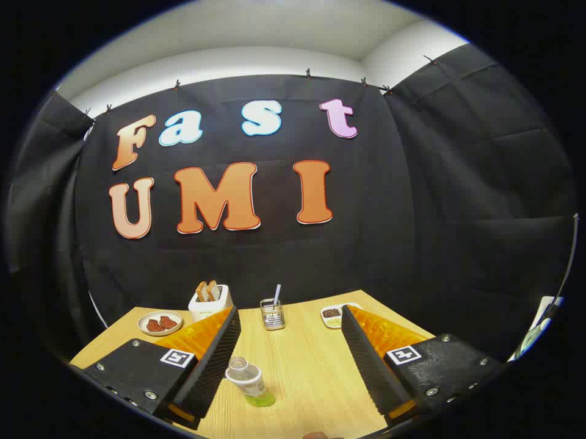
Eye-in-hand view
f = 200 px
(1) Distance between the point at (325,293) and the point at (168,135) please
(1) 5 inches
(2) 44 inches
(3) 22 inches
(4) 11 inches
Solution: (2)
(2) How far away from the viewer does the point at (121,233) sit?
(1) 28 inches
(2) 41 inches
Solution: (1)
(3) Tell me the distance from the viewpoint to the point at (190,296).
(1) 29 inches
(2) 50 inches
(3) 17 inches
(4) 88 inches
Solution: (1)
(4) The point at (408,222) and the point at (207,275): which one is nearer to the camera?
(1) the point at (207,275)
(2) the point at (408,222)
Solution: (1)
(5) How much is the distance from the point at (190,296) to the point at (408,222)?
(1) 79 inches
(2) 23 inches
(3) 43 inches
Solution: (3)
